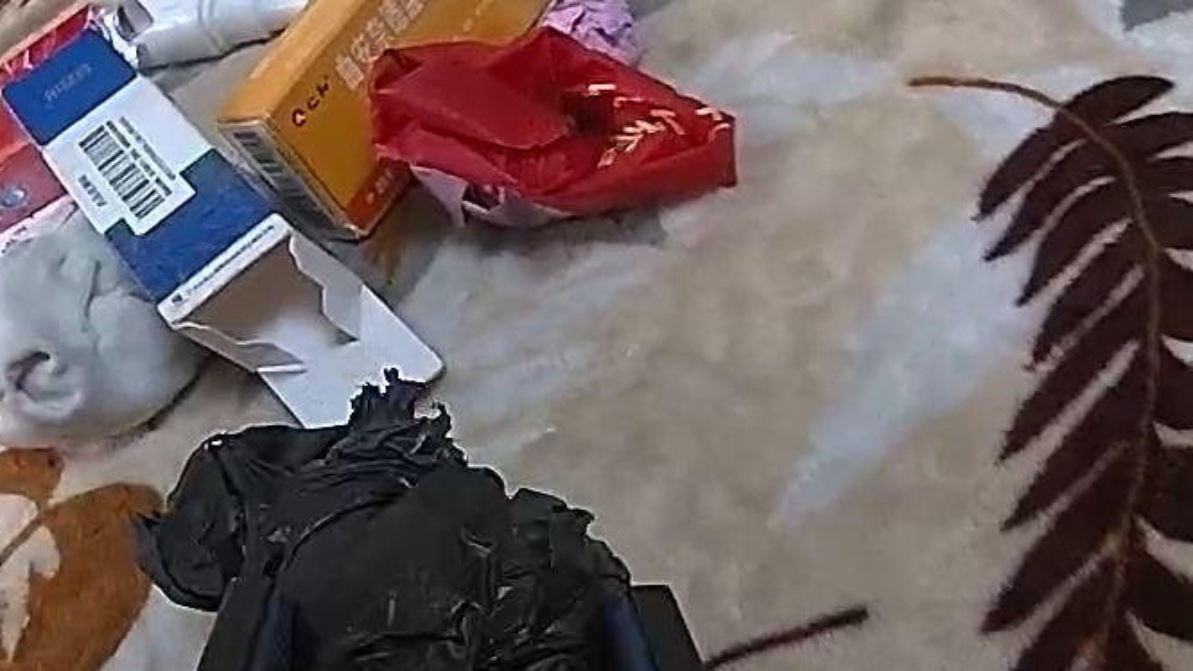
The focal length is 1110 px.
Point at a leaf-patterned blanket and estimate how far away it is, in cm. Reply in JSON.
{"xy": [1181, 339], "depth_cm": 16.8}
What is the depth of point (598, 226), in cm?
25.8
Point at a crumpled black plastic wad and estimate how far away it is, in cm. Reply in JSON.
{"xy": [445, 662], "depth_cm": 11.2}
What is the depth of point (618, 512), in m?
0.20
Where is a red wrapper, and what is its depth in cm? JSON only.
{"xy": [571, 133], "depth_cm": 25.4}
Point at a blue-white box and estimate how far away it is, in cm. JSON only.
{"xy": [149, 178], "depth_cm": 25.9}
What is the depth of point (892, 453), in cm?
18.3
